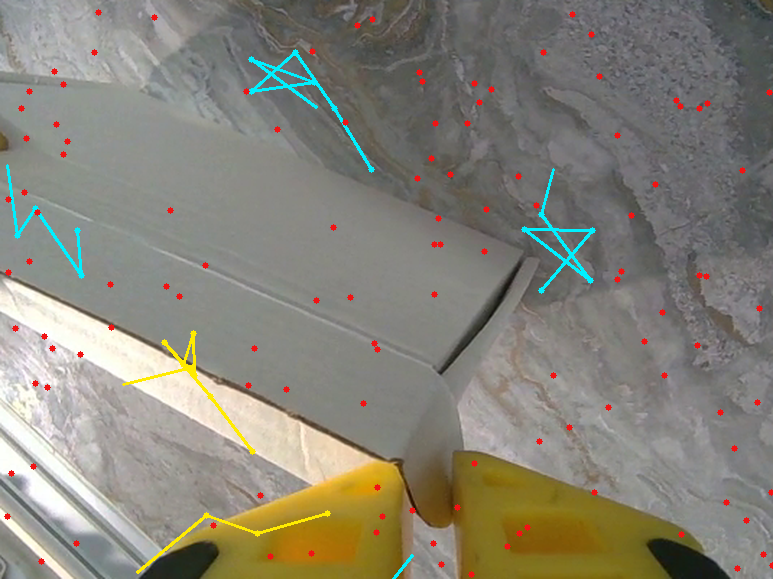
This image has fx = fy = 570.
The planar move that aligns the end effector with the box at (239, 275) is 3.9 centimeters to the left and 2.2 centimeters up.
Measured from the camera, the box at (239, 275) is 11.5 centimeters away.
